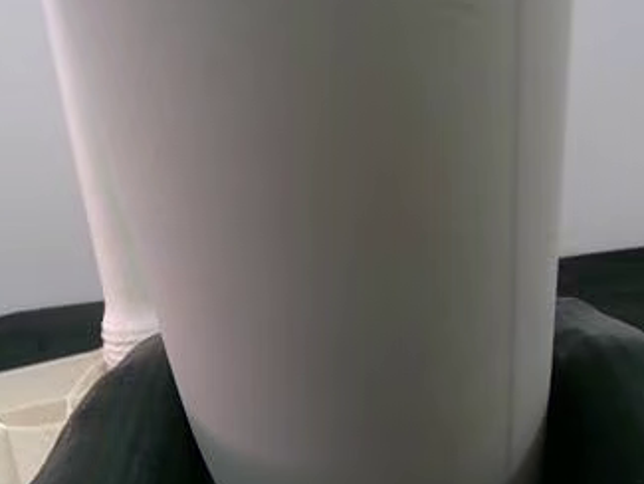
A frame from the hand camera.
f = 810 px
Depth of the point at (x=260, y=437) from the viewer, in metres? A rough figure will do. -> 0.06 metres
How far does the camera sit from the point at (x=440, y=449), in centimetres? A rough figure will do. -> 6 centimetres
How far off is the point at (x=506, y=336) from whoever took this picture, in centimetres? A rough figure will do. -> 6 centimetres
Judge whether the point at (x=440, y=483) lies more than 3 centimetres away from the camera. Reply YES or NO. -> YES
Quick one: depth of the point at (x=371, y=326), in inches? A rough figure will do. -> 2 inches
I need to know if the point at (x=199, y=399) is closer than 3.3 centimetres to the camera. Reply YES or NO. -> NO
